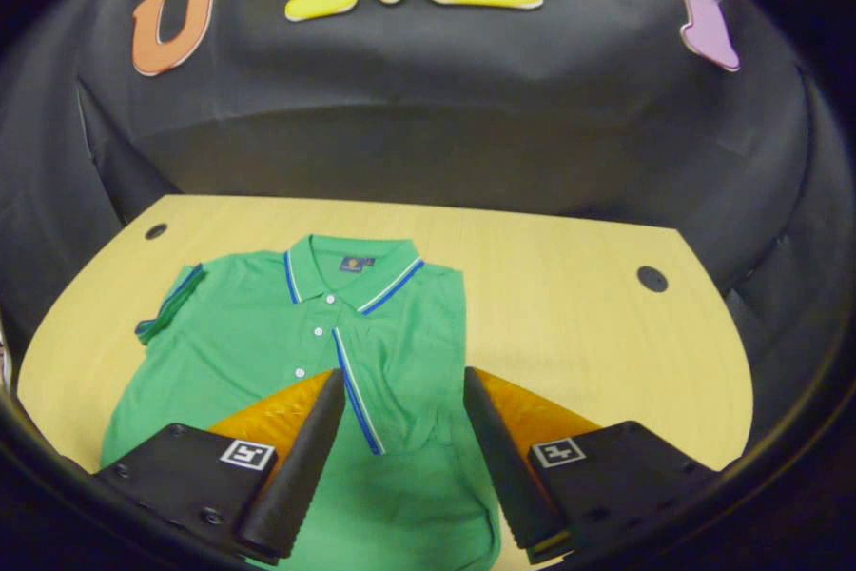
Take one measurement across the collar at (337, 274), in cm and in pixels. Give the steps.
True size ≈ 15.5 cm
Opposite edges: (285, 272), (409, 278)
Size in pixels = √((409 − 285)² + (278 − 272)²) = 124 px
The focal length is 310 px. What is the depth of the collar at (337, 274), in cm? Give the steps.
Depth = focal length × true size / size in pixels = 310 × 15.5 / 124 = 38.8 cm
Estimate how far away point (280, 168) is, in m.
0.495
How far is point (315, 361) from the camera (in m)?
0.264
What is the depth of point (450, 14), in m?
0.280
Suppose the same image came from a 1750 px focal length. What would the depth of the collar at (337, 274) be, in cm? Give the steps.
Depth = focal length × true size / size in pixels = 1750 × 15.5 / 124 = 218.8 cm
